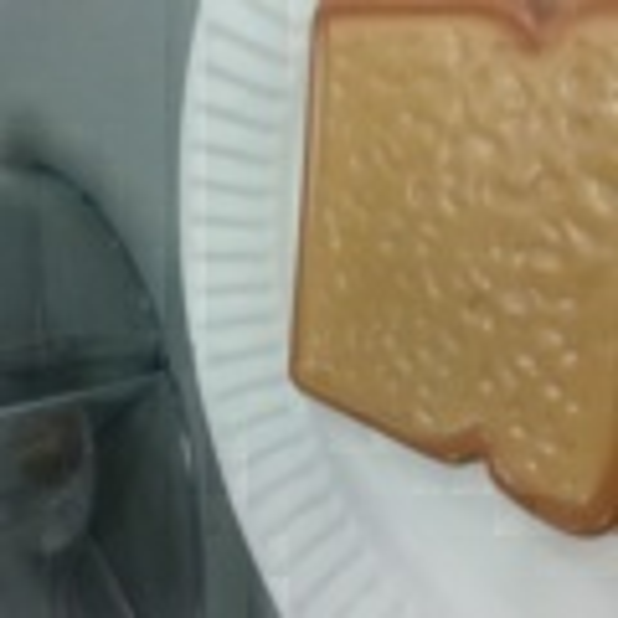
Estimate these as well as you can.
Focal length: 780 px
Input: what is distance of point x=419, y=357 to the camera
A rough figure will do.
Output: Roughly 6 inches.
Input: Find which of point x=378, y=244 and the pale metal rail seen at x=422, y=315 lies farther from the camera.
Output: I can't see the pale metal rail here.
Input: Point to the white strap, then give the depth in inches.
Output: I can't spot any white strap.
